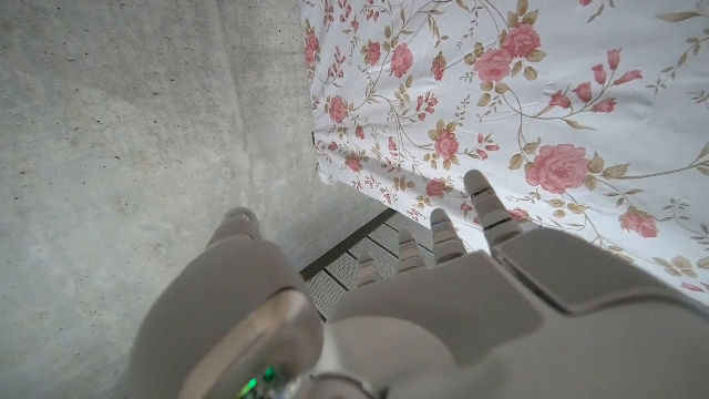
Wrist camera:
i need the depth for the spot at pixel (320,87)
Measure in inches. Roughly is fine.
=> 31
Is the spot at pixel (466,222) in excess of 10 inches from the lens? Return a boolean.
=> True
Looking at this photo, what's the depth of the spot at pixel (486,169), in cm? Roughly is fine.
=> 48
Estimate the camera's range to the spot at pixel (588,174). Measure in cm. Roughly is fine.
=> 38
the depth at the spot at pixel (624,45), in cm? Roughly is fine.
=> 32
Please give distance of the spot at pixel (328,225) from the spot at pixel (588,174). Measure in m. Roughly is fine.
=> 1.03
